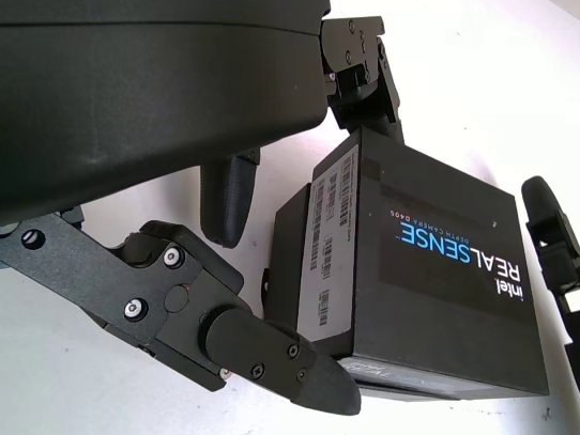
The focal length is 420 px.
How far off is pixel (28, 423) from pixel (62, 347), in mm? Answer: 26 mm.
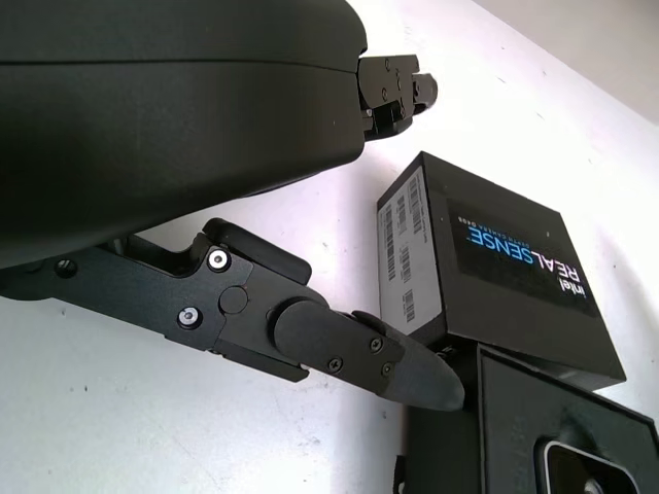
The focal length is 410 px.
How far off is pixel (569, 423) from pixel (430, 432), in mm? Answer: 43 mm.
